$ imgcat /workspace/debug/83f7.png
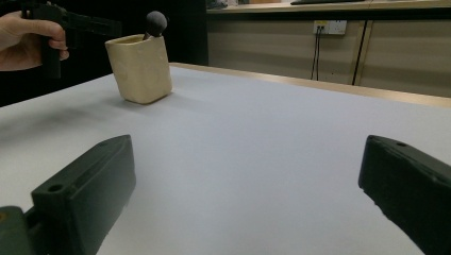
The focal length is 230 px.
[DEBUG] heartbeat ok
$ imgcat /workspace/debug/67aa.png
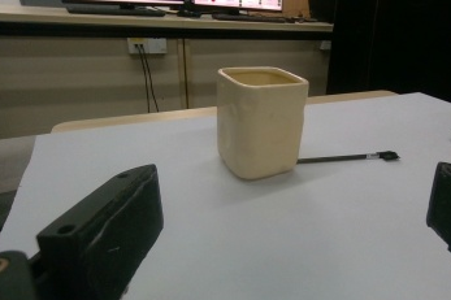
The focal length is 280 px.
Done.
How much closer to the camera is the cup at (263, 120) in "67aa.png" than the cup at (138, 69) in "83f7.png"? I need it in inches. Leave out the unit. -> 4
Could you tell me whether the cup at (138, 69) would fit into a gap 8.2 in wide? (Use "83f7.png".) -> Yes
